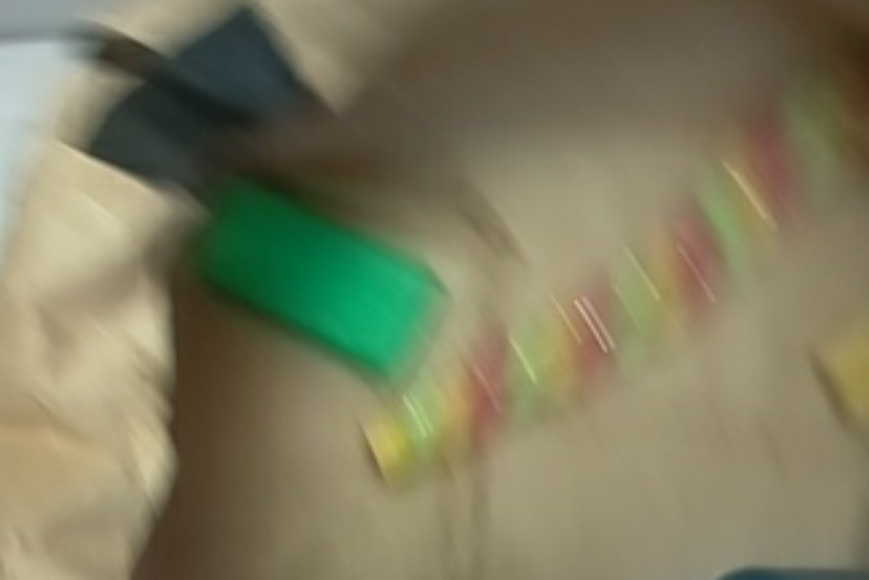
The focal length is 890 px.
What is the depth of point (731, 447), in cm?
22.5
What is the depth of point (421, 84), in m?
0.234
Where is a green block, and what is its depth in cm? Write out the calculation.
Pixel: (346, 292)
Opposite edges: (291, 329), (343, 226)
Size in the image = sqrt((343 - 291)^2 + (329 - 226)^2) = 115 px
True size ≈ 3.0 cm
Depth = focal length * true size / size in the image = 890 * 3.0 / 115 = 23.2 cm
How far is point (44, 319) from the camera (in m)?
0.144
